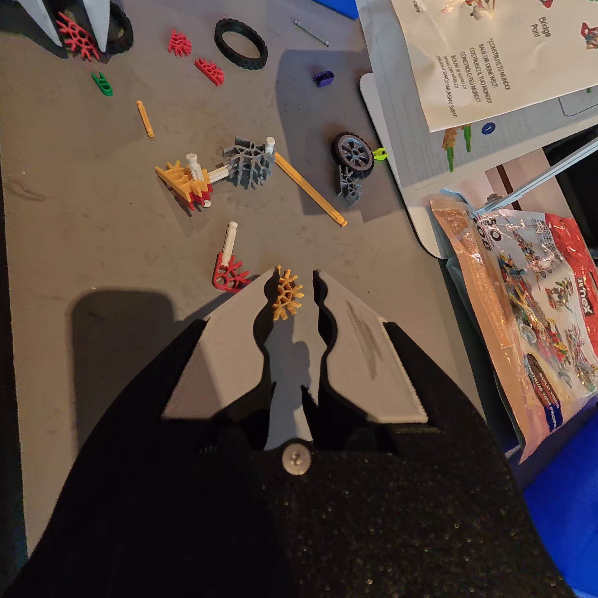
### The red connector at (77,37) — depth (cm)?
Roughly 15.9 cm from the viewpoint.

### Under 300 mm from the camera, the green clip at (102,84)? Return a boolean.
true

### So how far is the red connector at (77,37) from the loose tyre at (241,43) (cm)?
It comes to 12.5 cm.

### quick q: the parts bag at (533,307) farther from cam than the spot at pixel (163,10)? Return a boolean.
true

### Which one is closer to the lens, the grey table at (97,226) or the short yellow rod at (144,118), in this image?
That's the grey table.

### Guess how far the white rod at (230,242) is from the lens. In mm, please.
Roughly 167 mm.

